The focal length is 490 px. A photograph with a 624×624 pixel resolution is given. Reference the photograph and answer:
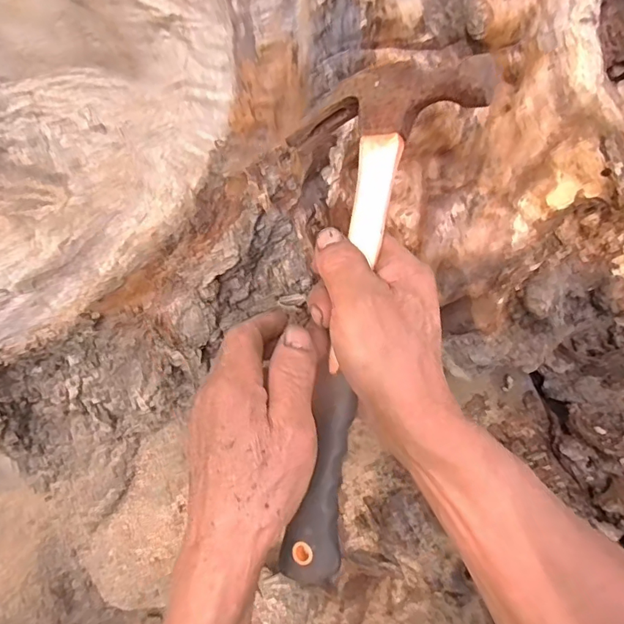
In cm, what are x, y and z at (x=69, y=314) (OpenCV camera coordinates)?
(-19.3, 0.2, 38.6)

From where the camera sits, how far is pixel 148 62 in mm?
343

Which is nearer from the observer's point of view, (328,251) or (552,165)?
(328,251)

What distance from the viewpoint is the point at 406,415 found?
10.52 inches

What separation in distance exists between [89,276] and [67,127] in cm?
12.0

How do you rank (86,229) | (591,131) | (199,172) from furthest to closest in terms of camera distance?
(591,131) > (86,229) > (199,172)

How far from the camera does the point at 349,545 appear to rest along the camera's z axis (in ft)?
2.381

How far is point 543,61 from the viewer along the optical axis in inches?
17.68

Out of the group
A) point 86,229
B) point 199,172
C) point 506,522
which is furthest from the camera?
point 86,229

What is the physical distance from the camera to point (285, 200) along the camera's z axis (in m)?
0.365

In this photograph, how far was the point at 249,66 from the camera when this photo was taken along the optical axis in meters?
0.290

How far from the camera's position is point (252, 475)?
25.0 centimetres

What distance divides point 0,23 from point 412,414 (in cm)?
38.5

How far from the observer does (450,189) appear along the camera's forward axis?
0.529 meters

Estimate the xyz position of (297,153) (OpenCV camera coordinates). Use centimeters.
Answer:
(-1.1, -11.6, 35.6)

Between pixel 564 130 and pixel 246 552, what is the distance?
470 millimetres

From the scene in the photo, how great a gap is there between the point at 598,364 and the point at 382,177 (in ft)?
2.368

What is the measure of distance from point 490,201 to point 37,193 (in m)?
0.441

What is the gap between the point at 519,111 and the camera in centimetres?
46.7

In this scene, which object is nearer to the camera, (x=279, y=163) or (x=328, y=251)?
(x=328, y=251)

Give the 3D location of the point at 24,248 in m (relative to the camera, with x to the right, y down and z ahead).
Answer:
(-0.219, -0.048, 0.370)

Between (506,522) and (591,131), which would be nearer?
(506,522)

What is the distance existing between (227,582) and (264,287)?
230 mm
